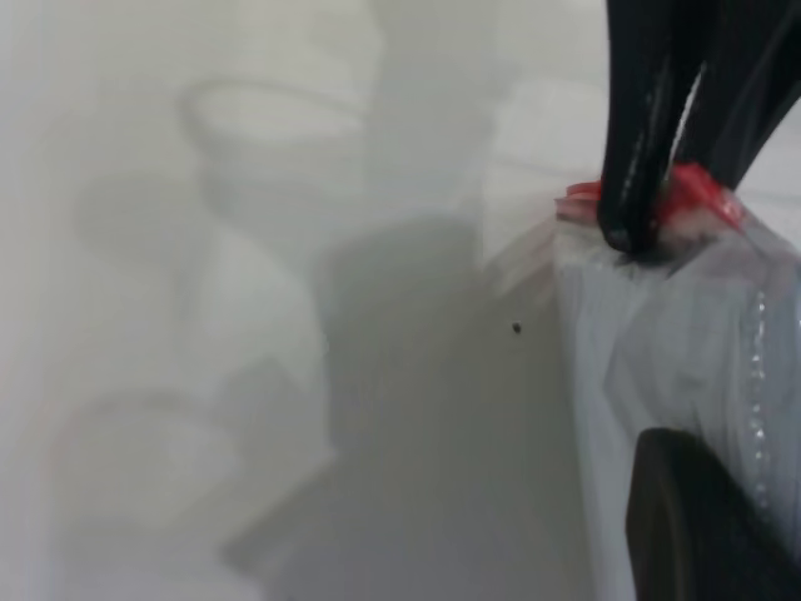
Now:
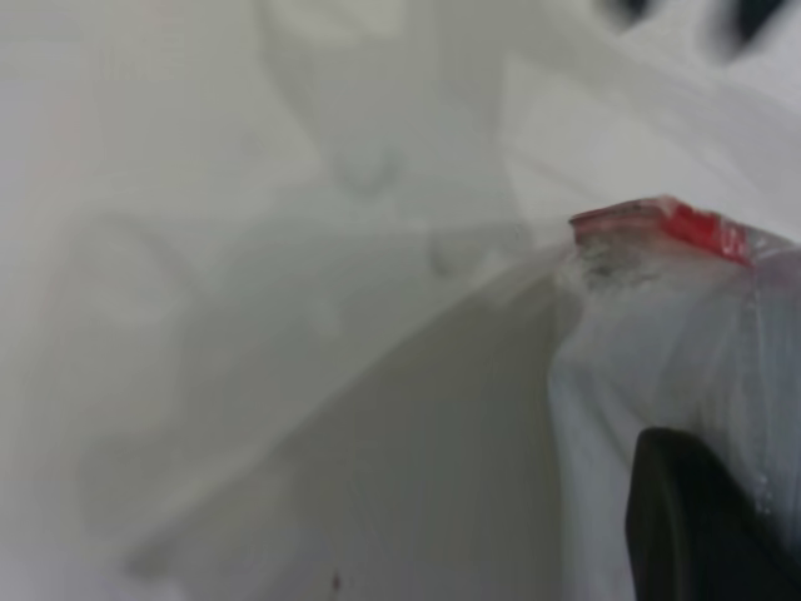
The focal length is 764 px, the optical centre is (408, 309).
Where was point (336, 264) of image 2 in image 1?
[246, 261]
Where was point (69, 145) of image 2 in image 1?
out of view
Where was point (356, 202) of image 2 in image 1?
[256, 187]
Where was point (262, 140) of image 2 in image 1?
[140, 144]
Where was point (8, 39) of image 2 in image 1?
out of view
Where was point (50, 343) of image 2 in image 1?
out of view
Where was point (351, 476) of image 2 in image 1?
[299, 484]
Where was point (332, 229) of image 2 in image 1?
[235, 224]
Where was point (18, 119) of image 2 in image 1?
out of view
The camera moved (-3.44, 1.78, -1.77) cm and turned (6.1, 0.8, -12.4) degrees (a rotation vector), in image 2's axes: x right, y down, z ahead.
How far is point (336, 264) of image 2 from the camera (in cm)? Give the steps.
Same point in image 1: (246, 261)
Lens distortion: small
Without the rotation = (246, 261) rotated by (-6.1, -0.8, 12.4) degrees = (241, 307)
Shift in x = 241 − 336 = -95 px
Pixels from centre = 241 − 408 = -167 px
Depth = (focal length × move right − pixels from centre × move ahead) ÷ shift = (764 × (-3.44) − (-167) × (-1.77)) ÷ (-95) = (-2628.16 − 295.59) ÷ (-95) = -2923.75 ÷ (-95) = 30.8 cm
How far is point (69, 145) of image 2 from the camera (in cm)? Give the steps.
Same point in image 1: out of view, so can't triangulate
Estimated depth ≈ 28.3 cm
